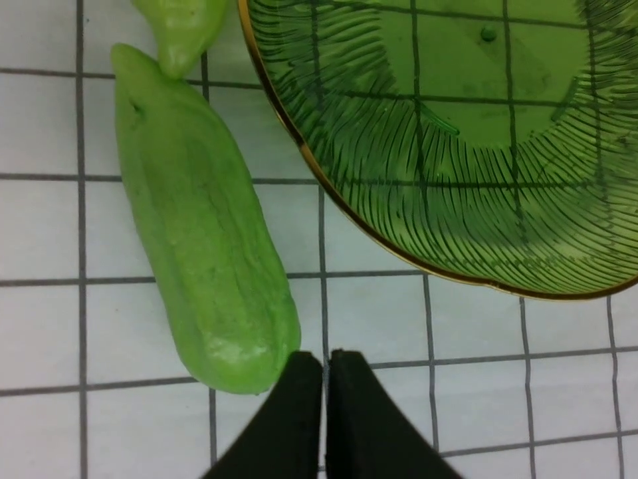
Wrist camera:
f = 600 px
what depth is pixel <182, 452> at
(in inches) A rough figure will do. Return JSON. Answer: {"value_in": 9}
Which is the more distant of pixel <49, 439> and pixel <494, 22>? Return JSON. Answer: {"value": "pixel <494, 22>"}
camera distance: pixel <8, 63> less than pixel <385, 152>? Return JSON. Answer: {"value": true}
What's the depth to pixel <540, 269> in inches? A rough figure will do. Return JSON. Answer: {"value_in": 10}
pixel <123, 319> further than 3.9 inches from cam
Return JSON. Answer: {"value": true}
